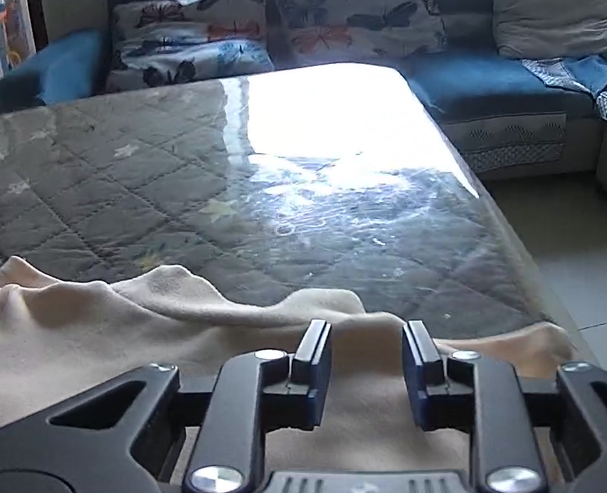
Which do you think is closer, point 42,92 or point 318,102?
point 318,102

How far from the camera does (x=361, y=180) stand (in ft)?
1.113

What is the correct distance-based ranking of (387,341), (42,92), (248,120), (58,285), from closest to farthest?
1. (387,341)
2. (58,285)
3. (248,120)
4. (42,92)

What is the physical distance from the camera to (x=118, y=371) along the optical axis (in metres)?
0.185

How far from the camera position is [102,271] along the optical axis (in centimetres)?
27.8

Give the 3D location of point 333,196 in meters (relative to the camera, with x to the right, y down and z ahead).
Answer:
(0.019, -0.032, 0.324)

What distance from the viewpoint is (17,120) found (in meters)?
0.537

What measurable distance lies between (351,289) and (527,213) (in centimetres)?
139.4

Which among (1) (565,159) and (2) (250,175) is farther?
(1) (565,159)

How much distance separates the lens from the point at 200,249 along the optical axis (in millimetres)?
289

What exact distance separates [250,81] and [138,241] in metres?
0.305

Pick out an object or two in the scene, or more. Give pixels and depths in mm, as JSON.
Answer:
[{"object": "sofa", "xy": [474, 80], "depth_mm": 1497}]

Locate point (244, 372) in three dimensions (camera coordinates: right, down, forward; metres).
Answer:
(-0.011, 0.023, 0.091)

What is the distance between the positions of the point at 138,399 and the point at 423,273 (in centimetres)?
19.5

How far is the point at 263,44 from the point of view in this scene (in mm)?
1786

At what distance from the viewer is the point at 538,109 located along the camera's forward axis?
1412 millimetres

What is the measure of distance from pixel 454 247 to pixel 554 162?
4.791ft

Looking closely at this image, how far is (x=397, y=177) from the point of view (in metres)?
0.337
